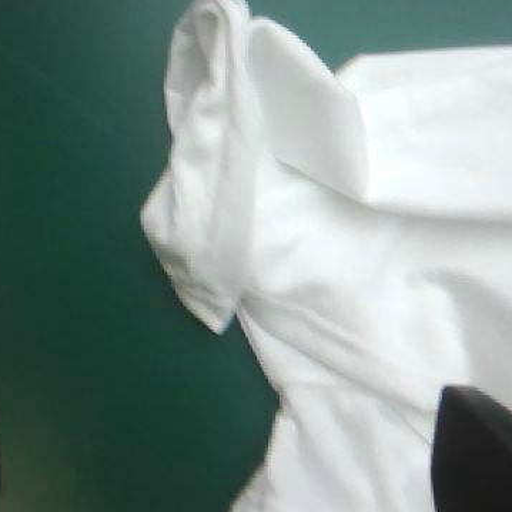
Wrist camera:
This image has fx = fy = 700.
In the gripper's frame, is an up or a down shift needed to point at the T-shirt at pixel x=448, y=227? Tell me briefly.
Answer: It's down in the gripper's frame.
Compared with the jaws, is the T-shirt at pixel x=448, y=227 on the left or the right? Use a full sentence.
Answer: Relative to the end effector, the T-shirt at pixel x=448, y=227 falls on the right.
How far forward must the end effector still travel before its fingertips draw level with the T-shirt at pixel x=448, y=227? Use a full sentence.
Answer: The forward distance from the fingertips along the gripper's pointing direction to the T-shirt at pixel x=448, y=227 is 20.4 centimeters.
